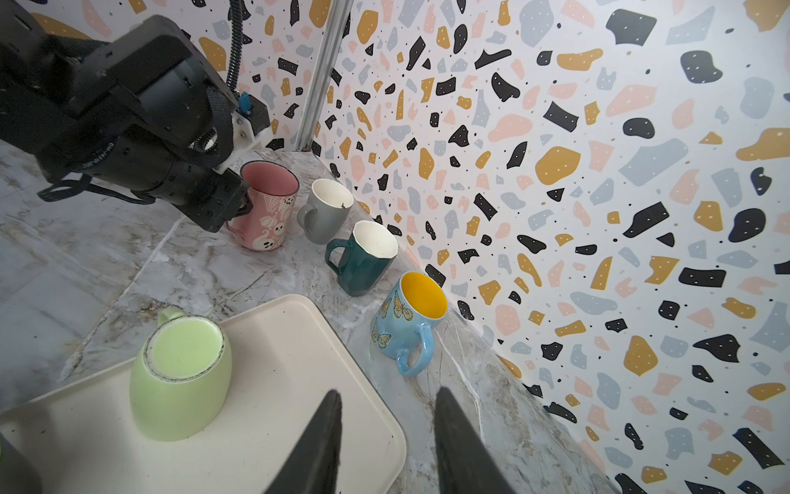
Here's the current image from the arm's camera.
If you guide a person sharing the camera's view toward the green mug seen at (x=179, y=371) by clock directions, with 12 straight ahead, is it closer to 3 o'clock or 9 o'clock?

9 o'clock.

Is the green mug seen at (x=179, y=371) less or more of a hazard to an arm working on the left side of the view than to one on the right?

More.

